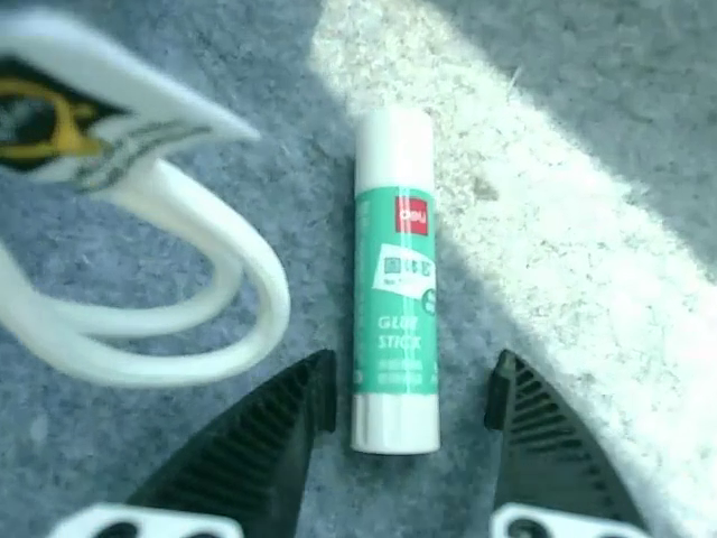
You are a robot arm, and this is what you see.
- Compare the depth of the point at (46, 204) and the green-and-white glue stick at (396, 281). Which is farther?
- The point at (46, 204)
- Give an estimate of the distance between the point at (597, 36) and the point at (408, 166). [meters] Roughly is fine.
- 0.08 m
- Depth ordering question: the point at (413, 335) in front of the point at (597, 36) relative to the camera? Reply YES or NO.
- YES
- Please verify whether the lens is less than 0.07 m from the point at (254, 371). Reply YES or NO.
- NO
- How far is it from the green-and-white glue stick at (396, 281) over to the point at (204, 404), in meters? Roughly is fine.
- 0.06 m
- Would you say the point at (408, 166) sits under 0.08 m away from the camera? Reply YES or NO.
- NO
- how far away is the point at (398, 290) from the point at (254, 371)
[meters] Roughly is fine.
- 0.04 m
